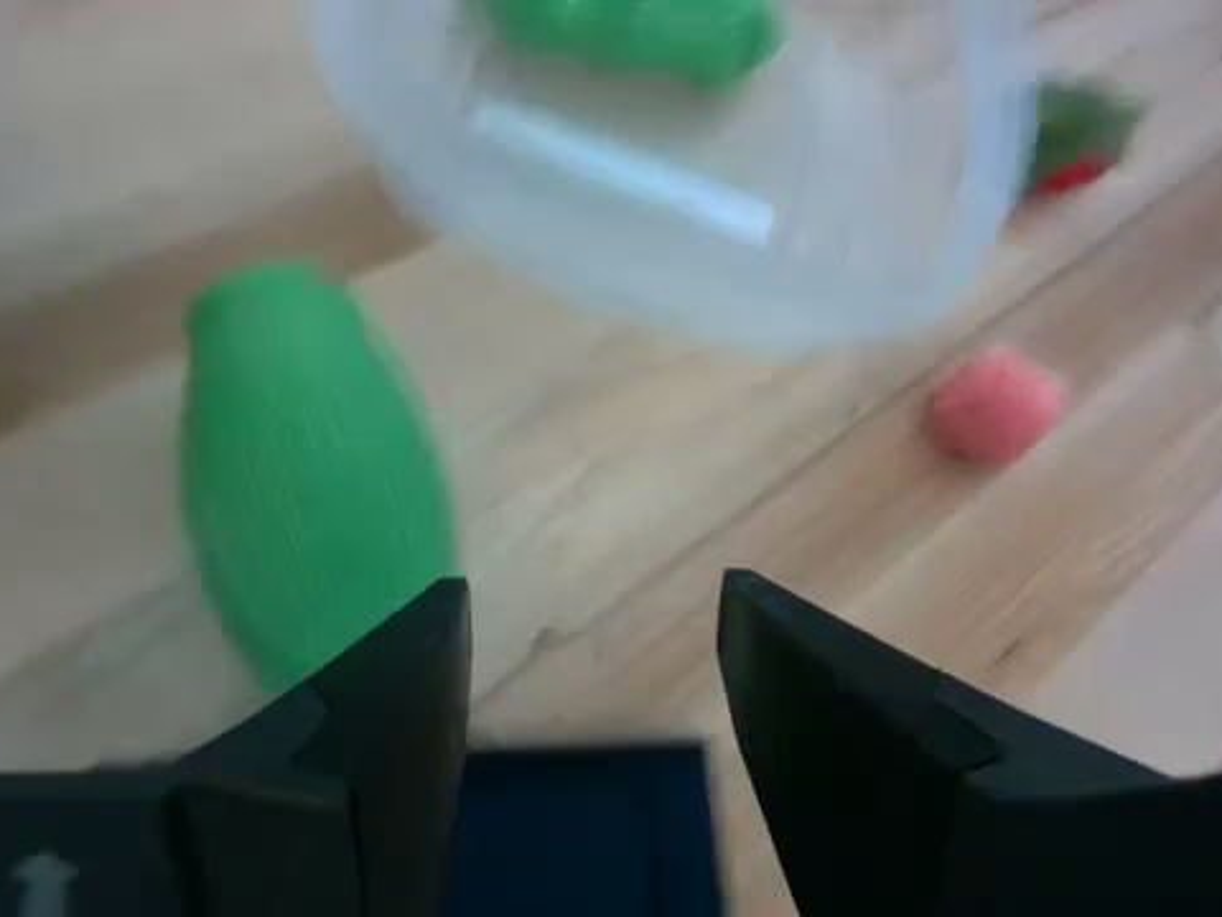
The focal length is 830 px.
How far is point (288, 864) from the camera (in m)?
0.05
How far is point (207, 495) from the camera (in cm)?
13.7
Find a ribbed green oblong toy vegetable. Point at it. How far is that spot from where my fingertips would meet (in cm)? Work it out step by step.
Where the fingertips would meet: pixel (591, 611), depth ≈ 11.0 cm
Ribbed green oblong toy vegetable: pixel (316, 497), depth ≈ 13.4 cm
Ahead = object depth − fingertip depth = 13.4 − 11.0 = 2.4 cm
Right of the fingertips ≈ -4.2 cm
Down from the fingertips ≈ -1.4 cm
Total distance = √(ahead² + right² + down²) = √(2.4² + (-4.2)² + (-1.4)²) = 5.0 cm
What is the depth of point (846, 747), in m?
0.07
